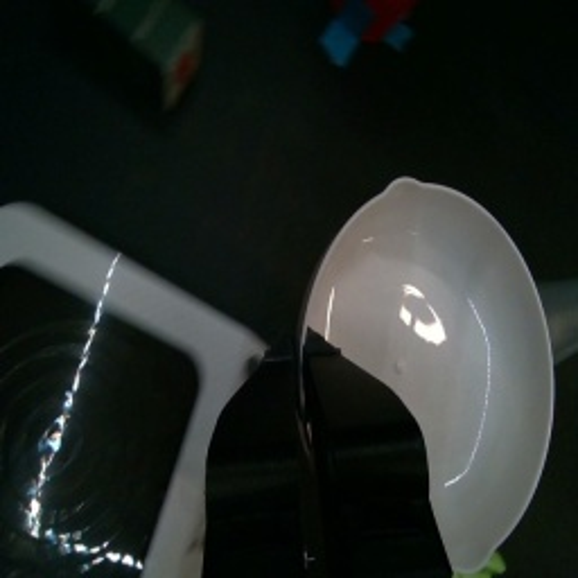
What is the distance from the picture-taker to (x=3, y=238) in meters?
0.190

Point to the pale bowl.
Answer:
(441,339)
